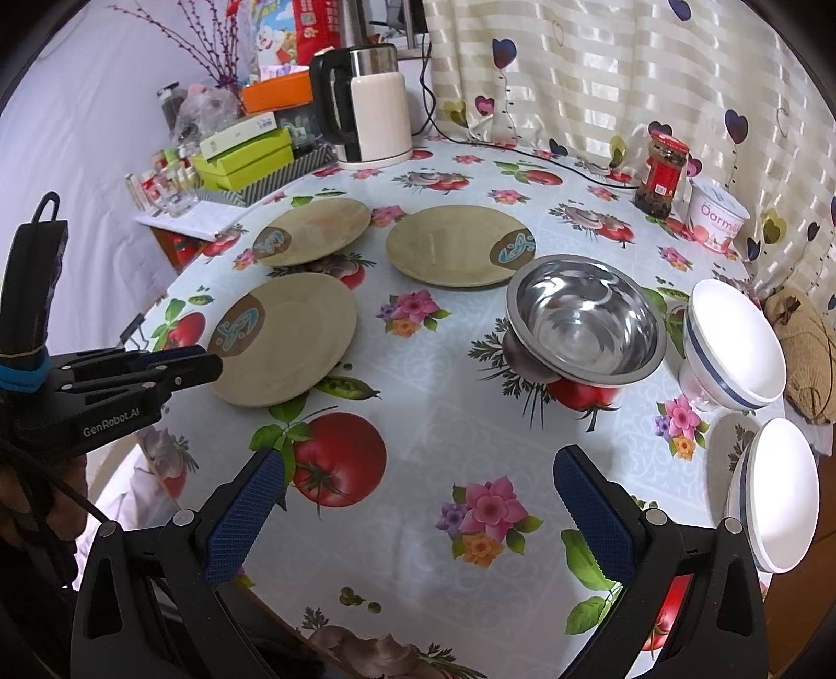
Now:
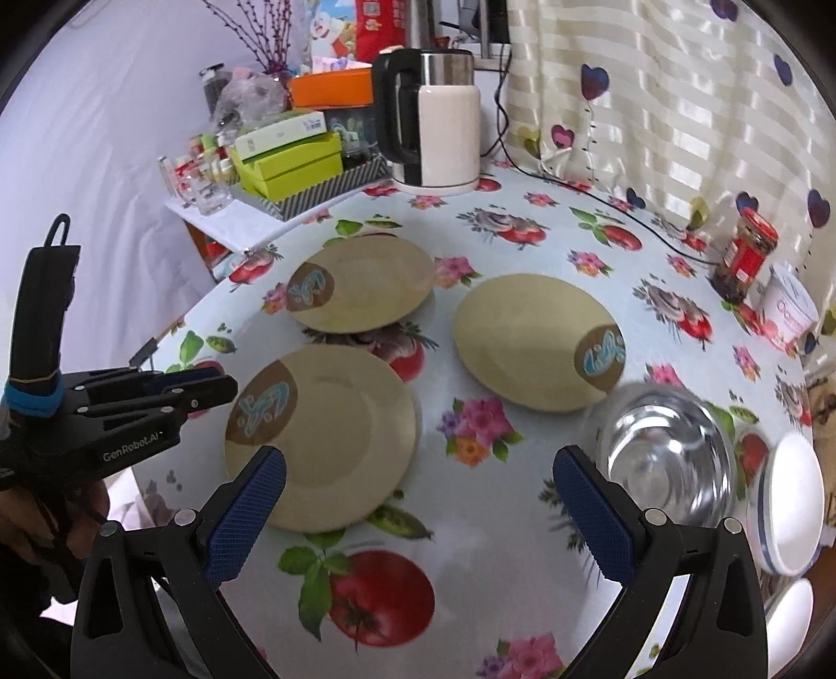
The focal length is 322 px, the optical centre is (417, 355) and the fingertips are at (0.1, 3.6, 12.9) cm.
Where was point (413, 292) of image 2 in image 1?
[354, 229]
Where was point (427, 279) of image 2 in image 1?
[365, 219]
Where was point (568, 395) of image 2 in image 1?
[486, 274]
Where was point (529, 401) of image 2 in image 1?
[453, 283]
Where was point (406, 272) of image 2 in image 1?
[348, 218]
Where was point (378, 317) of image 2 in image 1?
[326, 249]
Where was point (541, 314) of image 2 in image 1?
[461, 228]
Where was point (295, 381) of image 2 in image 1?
[262, 305]
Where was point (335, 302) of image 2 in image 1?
[292, 247]
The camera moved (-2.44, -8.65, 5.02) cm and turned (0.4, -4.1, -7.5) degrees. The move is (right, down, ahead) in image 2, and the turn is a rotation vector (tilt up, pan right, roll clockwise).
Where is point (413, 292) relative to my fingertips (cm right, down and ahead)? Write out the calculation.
In image 1: (354, 229)
Lens distortion: too large to triangulate
Estimated depth ≈ 29.2 cm
Right of the camera = (x − centre x) × depth ÷ focal length = (413 − 417) × 29.2 ÷ 322 = -0.4 cm
Down from the camera = (y − centre y) × depth ÷ focal length = (292 − 355) × 29.2 ÷ 322 = -5.7 cm
Offset = (right, down, depth) − fingertips = (-0.4, -5.7, 29.2) − (0.1, 3.6, 12.9) = (-0.5, -9.3, 16.3) cm
Between the fingers? no
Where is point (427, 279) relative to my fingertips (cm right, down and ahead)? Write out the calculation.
In image 1: (365, 219)
Lens distortion: too large to triangulate
Estimated depth ≈ 29.8 cm
Right of the camera ≈ 1.0 cm
Down from the camera ≈ -7.2 cm
Offset = (right, down, depth) − fingertips = (1.0, -7.2, 29.8) − (0.1, 3.6, 12.9) = (0.9, -10.8, 16.9) cm
Between the fingers? no
